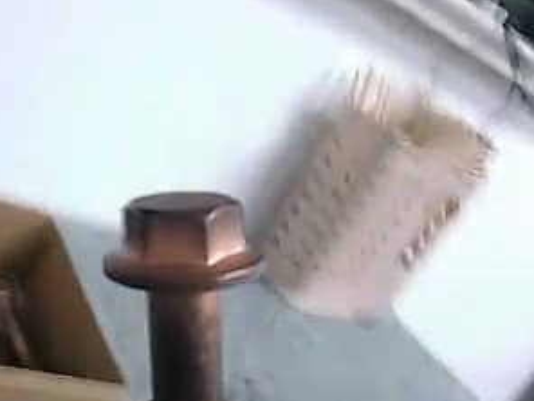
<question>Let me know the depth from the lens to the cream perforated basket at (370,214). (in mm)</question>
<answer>571 mm.</answer>
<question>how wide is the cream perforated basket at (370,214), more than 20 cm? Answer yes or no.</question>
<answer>No.</answer>
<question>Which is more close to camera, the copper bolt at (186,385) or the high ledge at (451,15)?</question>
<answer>The copper bolt.</answer>
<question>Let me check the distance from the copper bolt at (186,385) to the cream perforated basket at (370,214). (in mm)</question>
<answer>473 mm.</answer>
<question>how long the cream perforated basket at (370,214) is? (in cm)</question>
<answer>17.8 cm.</answer>
